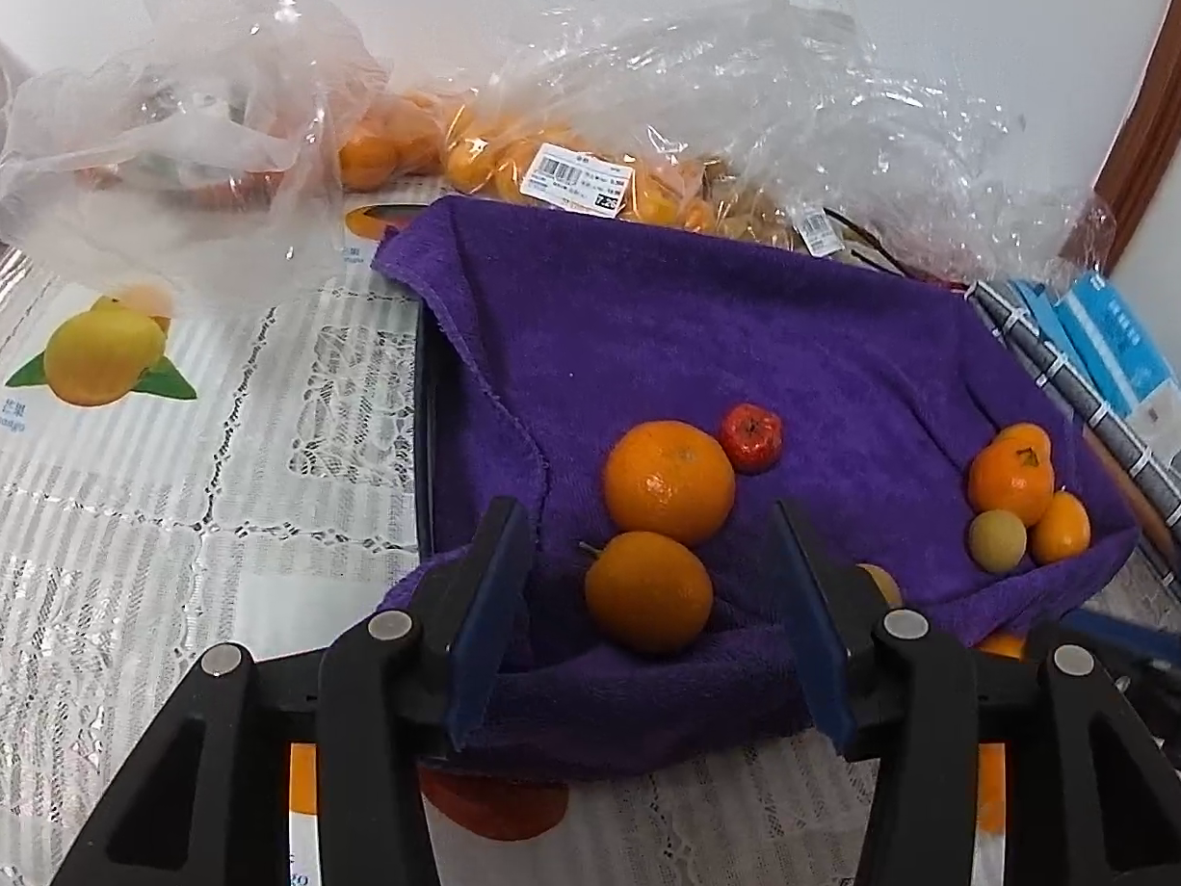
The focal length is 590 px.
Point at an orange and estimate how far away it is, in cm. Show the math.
Location: (669, 481)
Edge pixels: (605, 466), (734, 494)
Span in pixels = √((734 − 605)² + (494 − 466)²) = 132 px
True span ≈ 4.0 cm
Depth = focal length × true span / span in pixels = 590 × 4.0 / 132 = 17.9 cm
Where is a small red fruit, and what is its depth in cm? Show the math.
Location: (750, 437)
Edge pixels: (750, 403), (750, 473)
Span in pixels = 473 − 403 = 70 px
True span ≈ 2.5 cm
Depth = focal length × true span / span in pixels = 590 × 2.5 / 70 = 21.1 cm
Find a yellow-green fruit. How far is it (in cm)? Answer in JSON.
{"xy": [996, 536], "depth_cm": 20.5}
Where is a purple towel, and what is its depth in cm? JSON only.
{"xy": [585, 328], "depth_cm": 25.3}
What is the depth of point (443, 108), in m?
0.326
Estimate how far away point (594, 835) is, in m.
0.108
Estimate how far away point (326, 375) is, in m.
0.190
